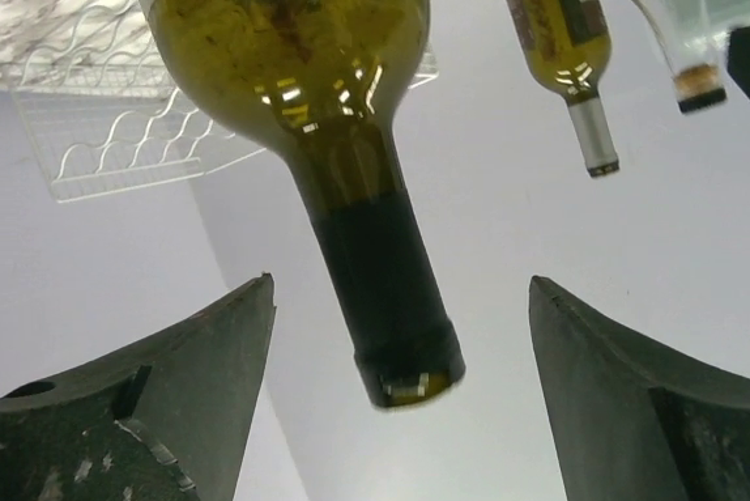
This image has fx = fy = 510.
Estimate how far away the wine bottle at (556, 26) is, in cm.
42.1
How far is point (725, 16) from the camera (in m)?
0.388
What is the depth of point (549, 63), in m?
0.443
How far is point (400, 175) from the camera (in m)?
0.148
